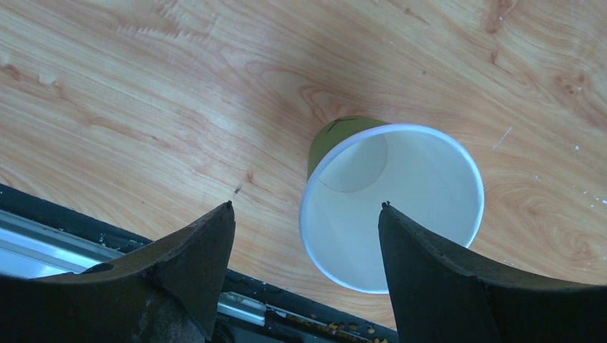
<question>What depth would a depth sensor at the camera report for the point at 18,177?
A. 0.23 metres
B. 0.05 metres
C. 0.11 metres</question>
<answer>A</answer>
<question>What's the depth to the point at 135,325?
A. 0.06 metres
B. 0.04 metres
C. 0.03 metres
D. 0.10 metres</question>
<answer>A</answer>
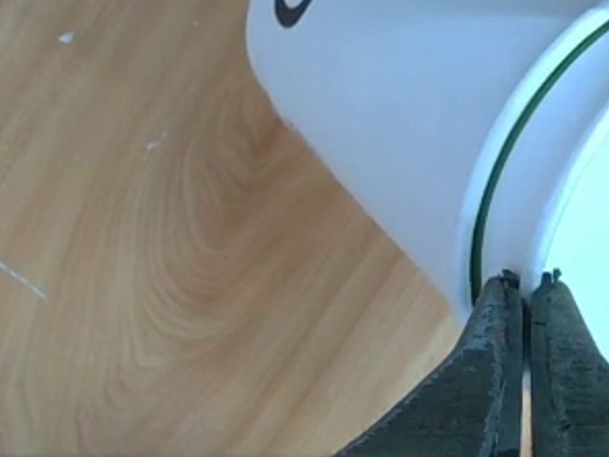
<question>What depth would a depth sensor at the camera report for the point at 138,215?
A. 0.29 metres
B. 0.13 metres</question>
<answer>A</answer>
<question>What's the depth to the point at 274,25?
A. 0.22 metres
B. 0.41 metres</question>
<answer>A</answer>
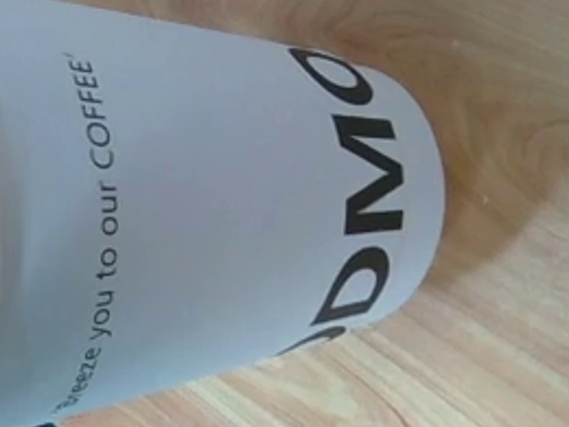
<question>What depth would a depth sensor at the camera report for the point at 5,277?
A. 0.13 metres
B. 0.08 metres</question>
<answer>A</answer>
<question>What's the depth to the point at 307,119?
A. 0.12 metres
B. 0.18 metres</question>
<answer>B</answer>
